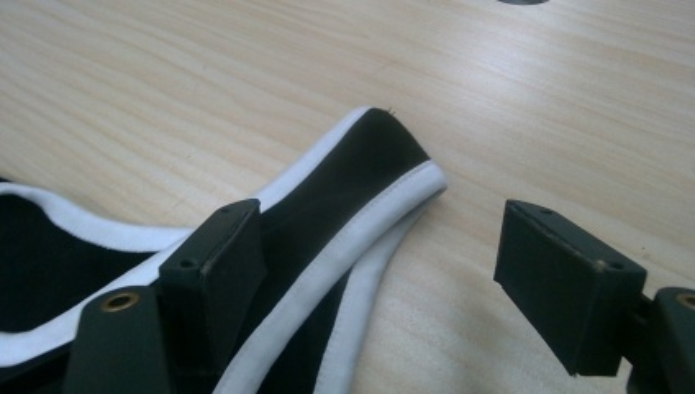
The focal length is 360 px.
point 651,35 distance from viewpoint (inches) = 7.1
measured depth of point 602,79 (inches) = 6.6
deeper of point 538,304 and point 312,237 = point 312,237
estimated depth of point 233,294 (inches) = 3.0
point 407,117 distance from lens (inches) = 6.4
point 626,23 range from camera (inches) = 7.3
